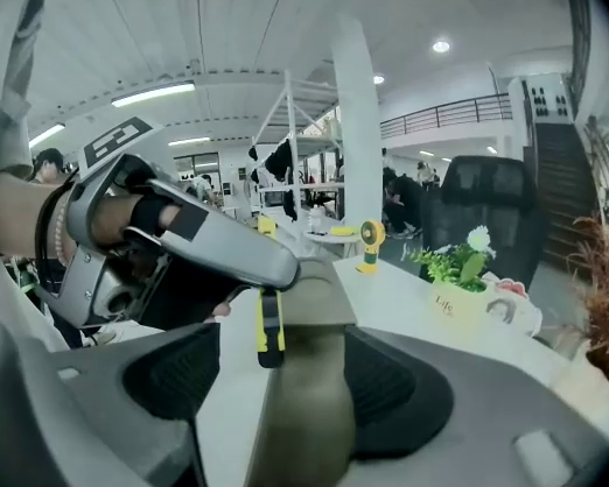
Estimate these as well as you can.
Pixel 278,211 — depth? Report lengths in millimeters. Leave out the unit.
2819
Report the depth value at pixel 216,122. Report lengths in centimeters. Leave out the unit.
347.6
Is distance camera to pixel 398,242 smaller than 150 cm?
No
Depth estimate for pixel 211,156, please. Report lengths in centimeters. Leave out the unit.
473.5
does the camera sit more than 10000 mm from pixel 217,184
No
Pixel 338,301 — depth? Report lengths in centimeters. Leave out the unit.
28.4
